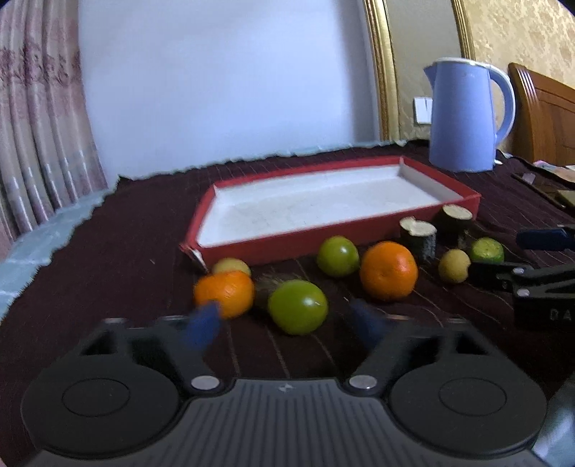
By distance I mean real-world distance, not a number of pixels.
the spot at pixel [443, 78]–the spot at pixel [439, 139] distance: 5.1 in.
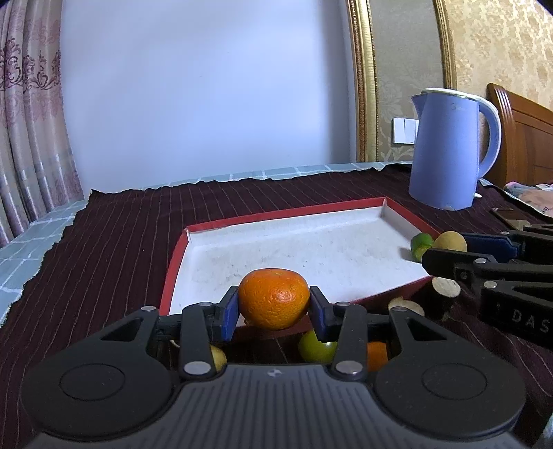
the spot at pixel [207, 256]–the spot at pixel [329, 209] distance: 7.5 in.
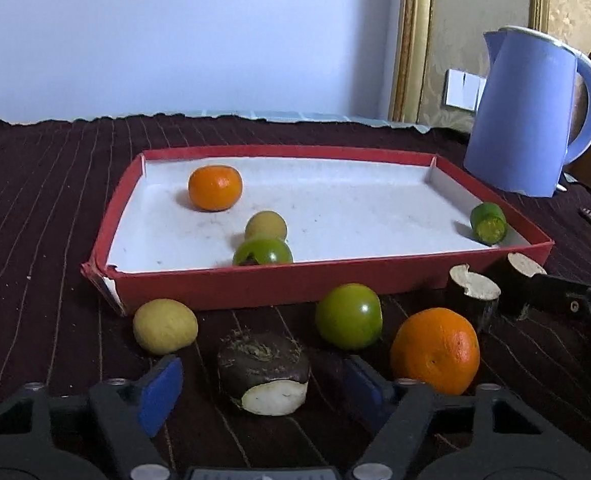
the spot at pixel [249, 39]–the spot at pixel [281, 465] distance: 36.5 in.
